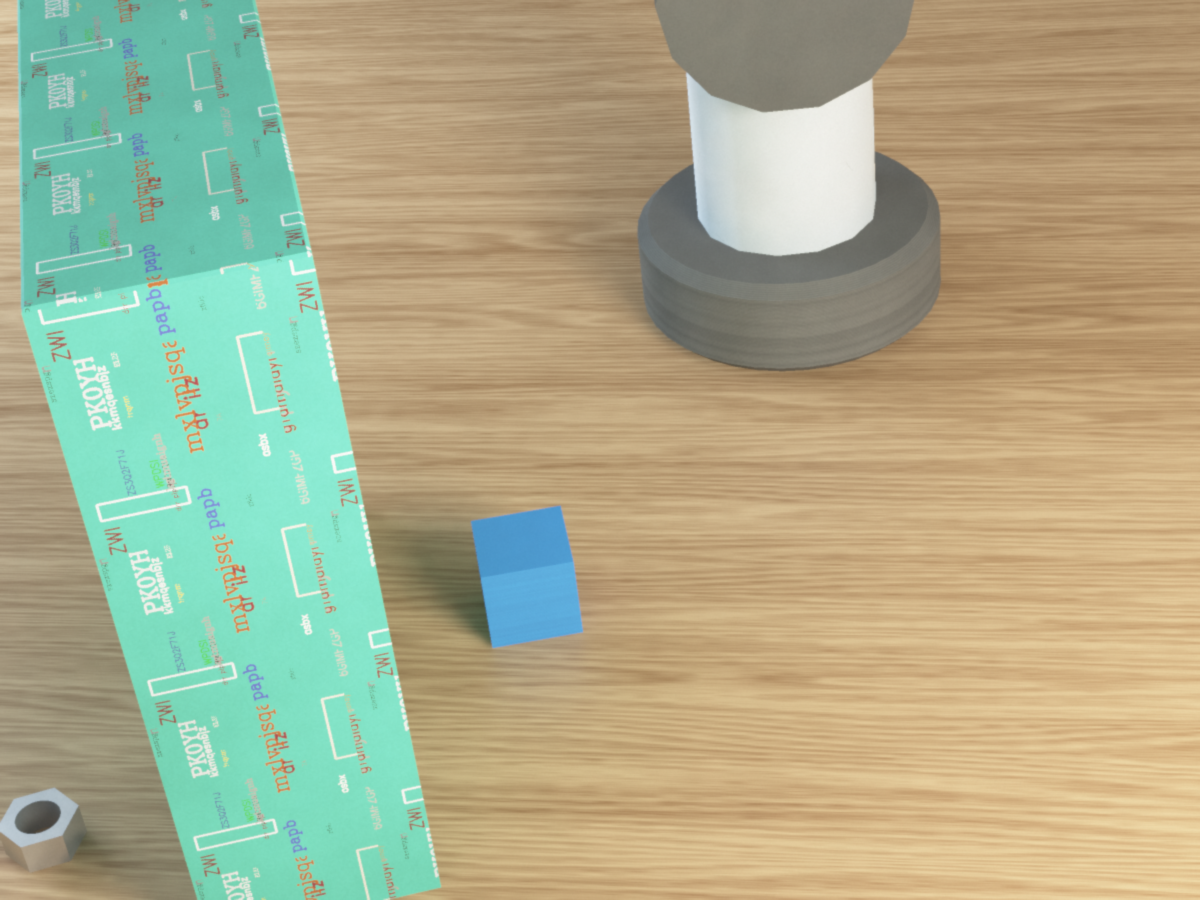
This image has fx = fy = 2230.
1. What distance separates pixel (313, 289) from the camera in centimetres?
47.0 centimeters.
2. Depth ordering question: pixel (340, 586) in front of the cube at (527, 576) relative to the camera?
yes
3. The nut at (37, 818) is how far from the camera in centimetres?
It's about 61.0 centimeters away.
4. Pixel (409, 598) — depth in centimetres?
It's about 67.6 centimeters away.
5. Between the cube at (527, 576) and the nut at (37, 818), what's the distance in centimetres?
Straight line: 15.1 centimeters.
